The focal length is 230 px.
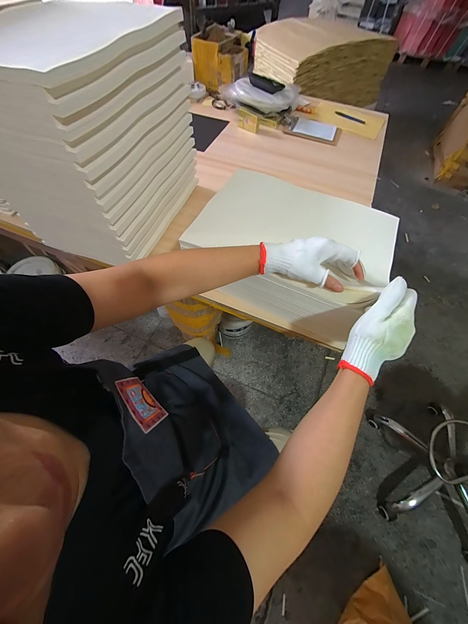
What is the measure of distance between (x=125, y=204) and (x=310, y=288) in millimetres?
386

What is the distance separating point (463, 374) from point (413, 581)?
1002 millimetres

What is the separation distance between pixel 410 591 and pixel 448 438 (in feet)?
2.010

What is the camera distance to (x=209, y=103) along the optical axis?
3.212ft

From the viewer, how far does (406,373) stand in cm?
126.2

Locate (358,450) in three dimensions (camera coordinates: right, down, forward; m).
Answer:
(0.599, 0.664, 1.085)

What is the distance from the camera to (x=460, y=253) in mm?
1663

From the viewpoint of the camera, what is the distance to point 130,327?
1356 millimetres

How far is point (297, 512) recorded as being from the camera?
26.2cm

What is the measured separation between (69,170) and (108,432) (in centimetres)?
38.1

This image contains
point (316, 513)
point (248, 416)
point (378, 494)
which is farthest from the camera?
point (378, 494)

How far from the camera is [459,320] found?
1.429m

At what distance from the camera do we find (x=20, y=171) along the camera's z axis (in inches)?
15.30

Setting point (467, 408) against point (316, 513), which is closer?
point (316, 513)

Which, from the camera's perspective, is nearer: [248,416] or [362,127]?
[248,416]

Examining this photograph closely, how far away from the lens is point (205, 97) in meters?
0.989

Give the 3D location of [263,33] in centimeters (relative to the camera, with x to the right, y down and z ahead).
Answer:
(24.1, -224.1, 181.4)

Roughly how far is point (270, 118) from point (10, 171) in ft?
2.899

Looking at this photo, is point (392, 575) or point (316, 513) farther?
point (392, 575)

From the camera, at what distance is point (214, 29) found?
0.992m

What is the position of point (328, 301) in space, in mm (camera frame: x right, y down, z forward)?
(159, -18, 380)

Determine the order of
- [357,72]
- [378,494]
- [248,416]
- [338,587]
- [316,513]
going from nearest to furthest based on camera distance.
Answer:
1. [316,513]
2. [248,416]
3. [338,587]
4. [378,494]
5. [357,72]

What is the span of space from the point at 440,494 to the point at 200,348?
1258 millimetres
